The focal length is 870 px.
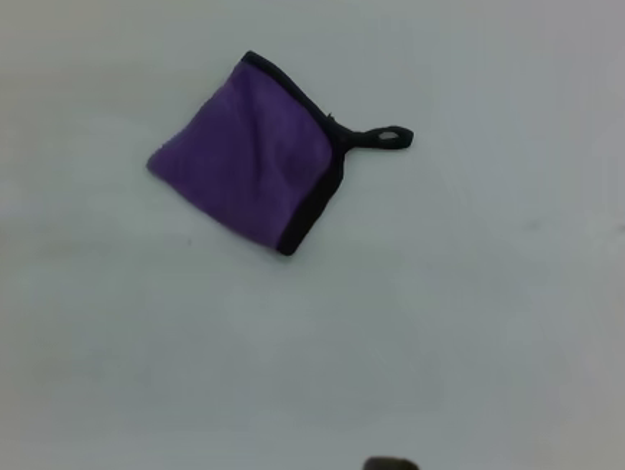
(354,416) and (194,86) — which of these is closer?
(354,416)

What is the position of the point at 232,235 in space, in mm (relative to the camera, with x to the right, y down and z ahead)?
(-52, 0, 562)

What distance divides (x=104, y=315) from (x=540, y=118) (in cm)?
33.4

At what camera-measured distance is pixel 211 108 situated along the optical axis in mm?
603

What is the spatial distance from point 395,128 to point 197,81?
146 mm

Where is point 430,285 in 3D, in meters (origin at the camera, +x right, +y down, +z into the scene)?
(0.073, 0.032, 0.552)

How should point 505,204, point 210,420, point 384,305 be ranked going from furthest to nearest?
point 505,204 → point 384,305 → point 210,420

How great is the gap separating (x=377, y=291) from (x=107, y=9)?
0.309 metres

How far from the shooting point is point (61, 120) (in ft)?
1.982

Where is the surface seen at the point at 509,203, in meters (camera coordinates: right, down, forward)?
(0.129, -0.020, 0.592)

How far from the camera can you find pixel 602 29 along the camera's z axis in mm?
689

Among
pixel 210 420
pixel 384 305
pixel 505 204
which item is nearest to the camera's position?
pixel 210 420

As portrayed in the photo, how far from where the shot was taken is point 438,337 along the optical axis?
0.532 m

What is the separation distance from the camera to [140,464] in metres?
0.473

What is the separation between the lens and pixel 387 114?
62.8 cm

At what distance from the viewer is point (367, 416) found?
0.500 meters

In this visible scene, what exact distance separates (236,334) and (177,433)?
0.071 m

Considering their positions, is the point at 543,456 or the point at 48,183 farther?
the point at 48,183

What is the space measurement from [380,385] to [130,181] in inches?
8.45

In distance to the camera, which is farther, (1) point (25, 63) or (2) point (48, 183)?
(1) point (25, 63)

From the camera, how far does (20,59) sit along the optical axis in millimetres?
632

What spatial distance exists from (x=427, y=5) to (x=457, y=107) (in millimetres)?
104

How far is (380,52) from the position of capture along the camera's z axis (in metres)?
0.660
